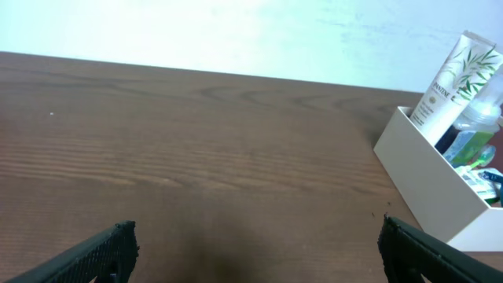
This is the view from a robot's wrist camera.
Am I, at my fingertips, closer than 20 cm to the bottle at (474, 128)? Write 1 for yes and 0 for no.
0
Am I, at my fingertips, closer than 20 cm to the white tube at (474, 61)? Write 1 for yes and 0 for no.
0
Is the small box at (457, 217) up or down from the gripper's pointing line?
down
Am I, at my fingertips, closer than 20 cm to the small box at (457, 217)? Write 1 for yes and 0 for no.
0
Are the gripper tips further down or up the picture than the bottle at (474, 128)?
down
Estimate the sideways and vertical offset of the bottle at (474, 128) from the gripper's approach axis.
right by 31.4 cm; down by 6.8 cm
